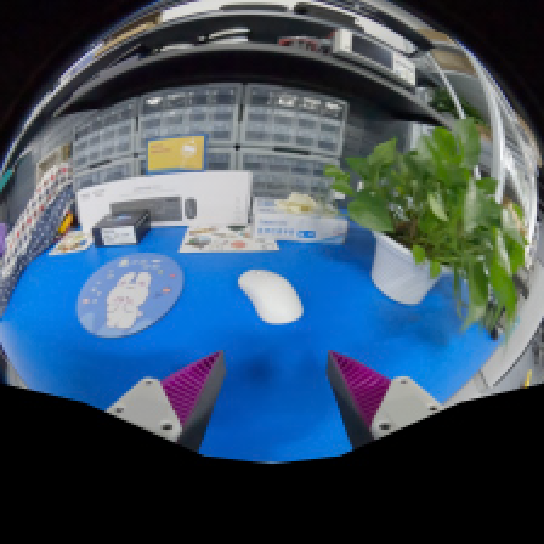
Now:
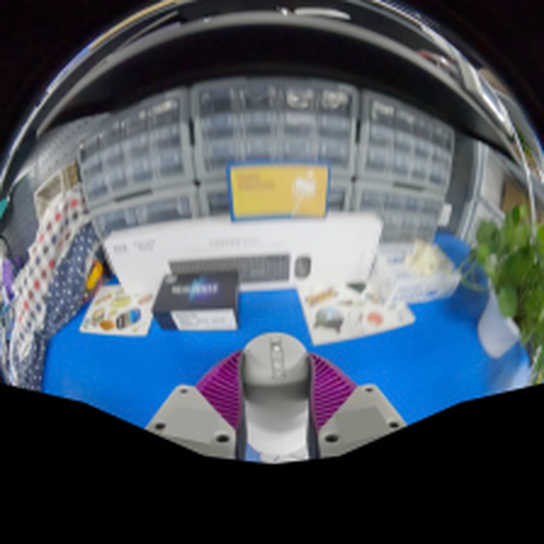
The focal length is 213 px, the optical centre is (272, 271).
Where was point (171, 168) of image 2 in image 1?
[123, 146]
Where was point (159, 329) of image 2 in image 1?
[94, 247]
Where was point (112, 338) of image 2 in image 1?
[66, 255]
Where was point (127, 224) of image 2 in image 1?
[93, 182]
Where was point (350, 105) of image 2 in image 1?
[235, 95]
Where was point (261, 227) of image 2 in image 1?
[162, 177]
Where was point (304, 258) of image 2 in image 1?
[191, 200]
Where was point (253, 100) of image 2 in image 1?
[173, 101]
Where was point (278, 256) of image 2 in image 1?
[172, 198]
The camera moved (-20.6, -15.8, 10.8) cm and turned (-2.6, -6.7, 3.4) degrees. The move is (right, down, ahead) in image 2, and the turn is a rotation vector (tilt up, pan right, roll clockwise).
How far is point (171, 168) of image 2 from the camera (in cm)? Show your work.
Same point in image 1: (123, 146)
Lens distortion: too large to triangulate
Depth by eye ~ 31.3 cm
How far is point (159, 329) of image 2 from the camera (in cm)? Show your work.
Same point in image 1: (94, 247)
Lens distortion: too large to triangulate
Depth by eye ~ 32.9 cm
